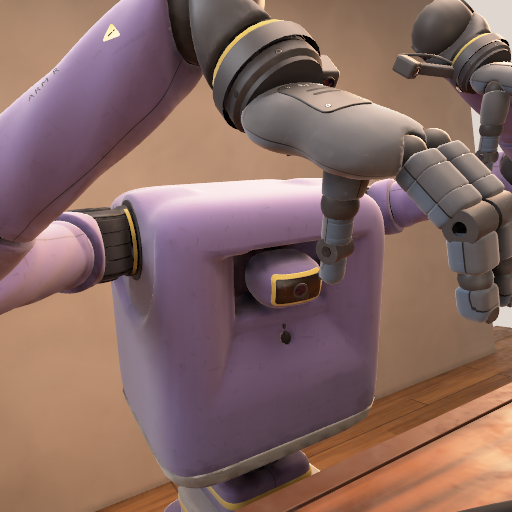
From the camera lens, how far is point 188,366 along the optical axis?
594 mm

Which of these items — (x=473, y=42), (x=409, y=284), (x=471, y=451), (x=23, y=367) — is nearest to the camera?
(x=473, y=42)

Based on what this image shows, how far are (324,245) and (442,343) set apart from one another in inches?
111.35

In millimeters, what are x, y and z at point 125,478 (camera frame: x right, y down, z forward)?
(-549, 935, 1841)

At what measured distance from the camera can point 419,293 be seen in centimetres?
270.2

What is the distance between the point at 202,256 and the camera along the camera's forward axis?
22.30 inches

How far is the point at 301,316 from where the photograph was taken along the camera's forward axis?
71.4 centimetres

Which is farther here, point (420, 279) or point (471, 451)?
point (420, 279)

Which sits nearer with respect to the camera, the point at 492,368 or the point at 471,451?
the point at 471,451

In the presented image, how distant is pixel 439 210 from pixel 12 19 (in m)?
1.993

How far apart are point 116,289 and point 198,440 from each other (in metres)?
0.297

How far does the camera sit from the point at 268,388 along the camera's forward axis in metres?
0.666

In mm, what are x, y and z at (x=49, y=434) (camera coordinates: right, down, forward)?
(-804, 695, 1706)

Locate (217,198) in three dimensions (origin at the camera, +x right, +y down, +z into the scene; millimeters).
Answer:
(-54, -81, 620)

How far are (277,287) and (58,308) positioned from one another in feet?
4.542

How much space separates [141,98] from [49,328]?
1.669 m

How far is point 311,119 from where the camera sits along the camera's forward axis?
206mm

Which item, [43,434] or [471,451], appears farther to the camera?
[43,434]

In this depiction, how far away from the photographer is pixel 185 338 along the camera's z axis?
58.3 cm

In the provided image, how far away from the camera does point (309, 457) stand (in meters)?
1.987

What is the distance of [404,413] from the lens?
2303mm

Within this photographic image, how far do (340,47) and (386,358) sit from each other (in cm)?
178.7

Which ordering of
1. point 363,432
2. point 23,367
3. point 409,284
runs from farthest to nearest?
point 409,284 → point 363,432 → point 23,367
